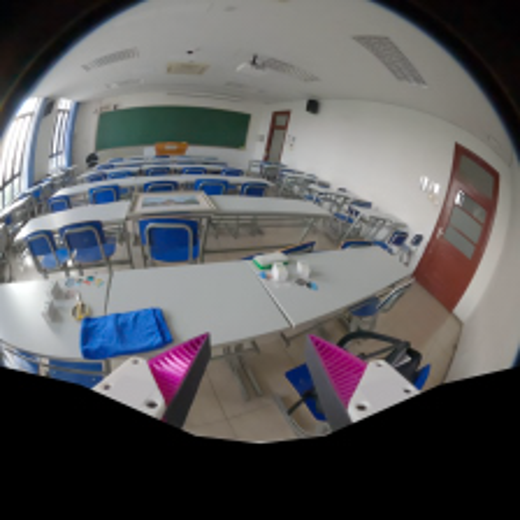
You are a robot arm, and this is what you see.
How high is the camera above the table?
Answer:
501 millimetres
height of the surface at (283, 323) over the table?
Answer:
0 millimetres
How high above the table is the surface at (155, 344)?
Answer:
16 millimetres
